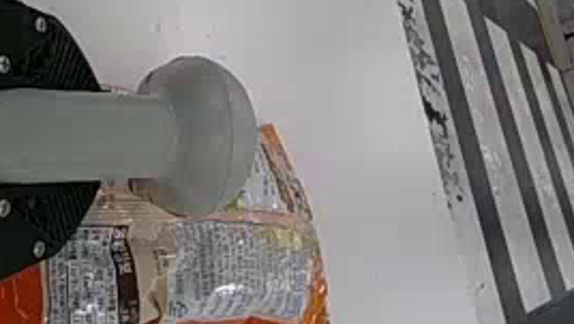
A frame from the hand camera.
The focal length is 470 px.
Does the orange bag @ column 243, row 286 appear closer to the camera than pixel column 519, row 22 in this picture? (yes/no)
yes

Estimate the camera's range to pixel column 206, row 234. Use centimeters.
25.3 cm

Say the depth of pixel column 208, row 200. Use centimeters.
21.6 cm

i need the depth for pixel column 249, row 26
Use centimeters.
42.9 cm

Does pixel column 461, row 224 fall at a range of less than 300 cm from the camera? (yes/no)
yes

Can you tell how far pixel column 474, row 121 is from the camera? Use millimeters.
3136 mm

